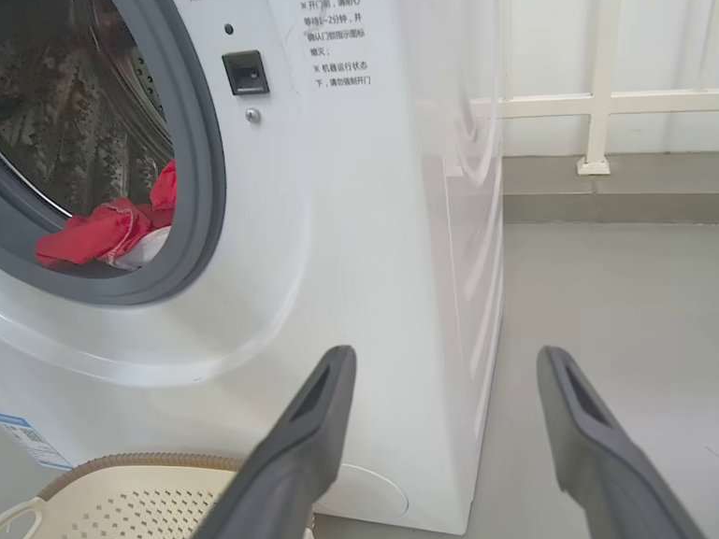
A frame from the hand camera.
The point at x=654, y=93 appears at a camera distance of 84.5 centimeters.
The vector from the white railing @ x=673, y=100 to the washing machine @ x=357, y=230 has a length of 90.2 centimeters.
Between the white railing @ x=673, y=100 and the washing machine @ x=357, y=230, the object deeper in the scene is the white railing.
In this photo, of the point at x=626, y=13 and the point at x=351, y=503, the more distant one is the point at x=626, y=13.
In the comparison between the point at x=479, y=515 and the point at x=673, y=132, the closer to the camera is the point at x=479, y=515.
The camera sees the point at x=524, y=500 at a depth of 46.9 centimeters.
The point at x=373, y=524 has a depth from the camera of 48.7 centimeters.
